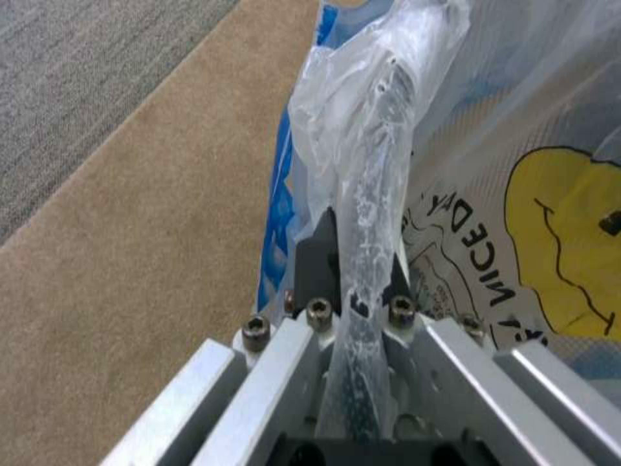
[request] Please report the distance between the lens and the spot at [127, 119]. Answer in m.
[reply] Around 0.467 metres.
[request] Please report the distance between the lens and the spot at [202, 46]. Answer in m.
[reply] Around 0.541 metres.
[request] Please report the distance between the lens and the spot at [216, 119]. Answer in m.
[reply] Around 0.492 metres.
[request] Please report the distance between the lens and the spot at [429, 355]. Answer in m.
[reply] Around 0.087 metres.
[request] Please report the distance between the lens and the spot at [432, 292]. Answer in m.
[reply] Around 0.275 metres.
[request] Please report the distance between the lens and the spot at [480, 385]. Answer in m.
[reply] Around 0.071 metres.
